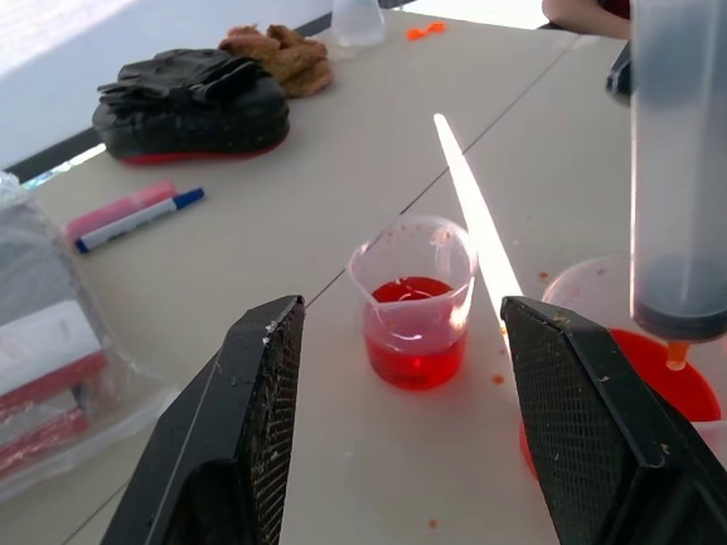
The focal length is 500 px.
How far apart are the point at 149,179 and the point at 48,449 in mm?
321

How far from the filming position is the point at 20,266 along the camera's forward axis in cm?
35.8

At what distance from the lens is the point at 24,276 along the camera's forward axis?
350 millimetres

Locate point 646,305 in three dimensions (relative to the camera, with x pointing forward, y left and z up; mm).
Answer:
(185, -105, -12)

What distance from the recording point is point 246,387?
67 millimetres

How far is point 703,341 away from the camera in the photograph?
181mm

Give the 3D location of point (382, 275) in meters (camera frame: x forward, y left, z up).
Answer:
(0.320, -0.012, -0.002)

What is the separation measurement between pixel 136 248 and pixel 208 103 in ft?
0.538

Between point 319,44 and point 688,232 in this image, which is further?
point 319,44

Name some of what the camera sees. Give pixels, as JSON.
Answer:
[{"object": "smaller cup", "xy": [411, 297]}]

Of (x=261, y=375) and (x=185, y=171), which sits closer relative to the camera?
(x=261, y=375)

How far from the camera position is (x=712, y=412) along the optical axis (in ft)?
0.725

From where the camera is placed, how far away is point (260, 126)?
53.1 cm

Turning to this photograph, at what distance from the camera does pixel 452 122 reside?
1.846 ft

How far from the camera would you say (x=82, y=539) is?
0.269 m

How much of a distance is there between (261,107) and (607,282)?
407 millimetres

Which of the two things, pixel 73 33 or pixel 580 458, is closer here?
pixel 580 458

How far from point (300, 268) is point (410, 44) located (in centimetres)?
48.8
